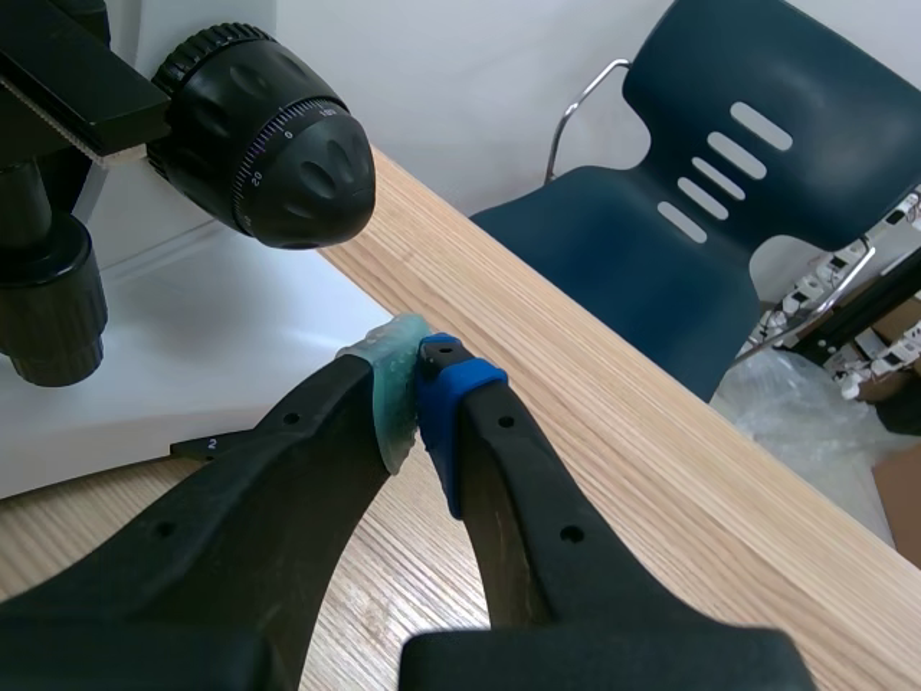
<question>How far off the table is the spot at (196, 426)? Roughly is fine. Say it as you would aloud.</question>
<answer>Thirty-five millimetres.</answer>
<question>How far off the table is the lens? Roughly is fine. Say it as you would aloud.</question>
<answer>Two hundred thirty-nine millimetres.</answer>
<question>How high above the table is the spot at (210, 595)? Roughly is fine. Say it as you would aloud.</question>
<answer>One hundred sixty-five millimetres.</answer>
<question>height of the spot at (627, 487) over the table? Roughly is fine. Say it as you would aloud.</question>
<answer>Zero millimetres.</answer>
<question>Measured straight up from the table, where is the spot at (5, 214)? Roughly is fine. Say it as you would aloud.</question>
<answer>One hundred thirty-nine millimetres.</answer>
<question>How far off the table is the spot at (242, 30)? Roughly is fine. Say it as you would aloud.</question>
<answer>One hundred fifty-two millimetres.</answer>
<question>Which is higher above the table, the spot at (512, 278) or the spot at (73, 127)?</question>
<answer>The spot at (73, 127).</answer>
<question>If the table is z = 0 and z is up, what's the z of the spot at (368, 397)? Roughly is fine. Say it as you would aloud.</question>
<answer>One hundred forty-nine millimetres.</answer>
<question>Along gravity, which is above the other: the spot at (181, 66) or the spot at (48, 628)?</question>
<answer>The spot at (48, 628).</answer>
